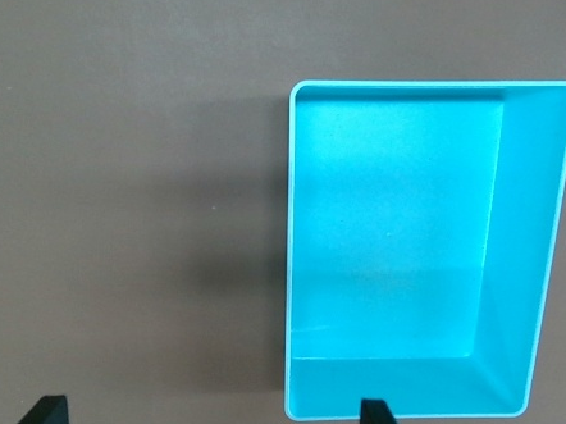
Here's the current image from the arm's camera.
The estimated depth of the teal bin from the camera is 52.8 centimeters.
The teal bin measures 25.1 centimeters across.
